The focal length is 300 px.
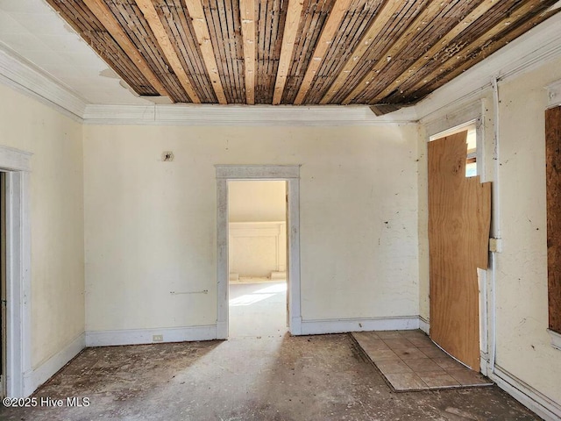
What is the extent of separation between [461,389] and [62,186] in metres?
4.05

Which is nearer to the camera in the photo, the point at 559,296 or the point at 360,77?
the point at 559,296

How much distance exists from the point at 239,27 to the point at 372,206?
95.7 inches

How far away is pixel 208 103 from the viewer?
3340 millimetres

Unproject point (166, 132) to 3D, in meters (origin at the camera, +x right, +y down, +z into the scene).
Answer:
(-1.30, -0.90, 3.40)

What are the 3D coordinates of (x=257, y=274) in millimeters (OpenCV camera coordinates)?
(-544, 1487, 6969)

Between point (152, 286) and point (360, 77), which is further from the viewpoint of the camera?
point (152, 286)

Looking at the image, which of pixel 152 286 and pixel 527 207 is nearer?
pixel 527 207

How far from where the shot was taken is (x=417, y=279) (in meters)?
3.64

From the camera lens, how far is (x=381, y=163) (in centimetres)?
360

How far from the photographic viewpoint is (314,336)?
3.50 metres

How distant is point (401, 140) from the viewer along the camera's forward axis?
11.9ft

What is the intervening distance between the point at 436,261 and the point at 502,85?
5.87ft

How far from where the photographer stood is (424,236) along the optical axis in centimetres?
353

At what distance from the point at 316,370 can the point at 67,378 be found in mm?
2256

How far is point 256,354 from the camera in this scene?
3.10 meters

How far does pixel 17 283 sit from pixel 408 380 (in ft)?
10.9

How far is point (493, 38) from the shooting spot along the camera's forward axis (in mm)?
2135

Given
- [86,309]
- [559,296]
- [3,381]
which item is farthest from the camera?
[86,309]

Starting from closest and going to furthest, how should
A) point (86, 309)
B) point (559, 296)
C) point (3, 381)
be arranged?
point (559, 296) < point (3, 381) < point (86, 309)

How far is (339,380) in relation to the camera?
262 cm

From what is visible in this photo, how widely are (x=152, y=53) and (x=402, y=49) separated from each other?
6.20 feet

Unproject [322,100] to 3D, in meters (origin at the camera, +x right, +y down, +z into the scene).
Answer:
(0.46, -1.21, 3.28)
